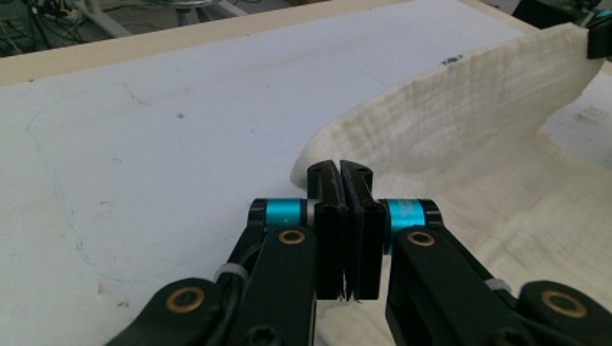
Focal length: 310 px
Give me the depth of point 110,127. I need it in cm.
Approximately 23.0 cm
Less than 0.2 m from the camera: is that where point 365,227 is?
Yes
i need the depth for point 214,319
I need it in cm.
Approximately 5.4 cm
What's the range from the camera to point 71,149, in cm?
Approximately 21.3 cm
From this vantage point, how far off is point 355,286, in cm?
Approximately 8.3 cm
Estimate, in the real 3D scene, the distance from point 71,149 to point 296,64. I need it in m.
Approximately 0.210 m
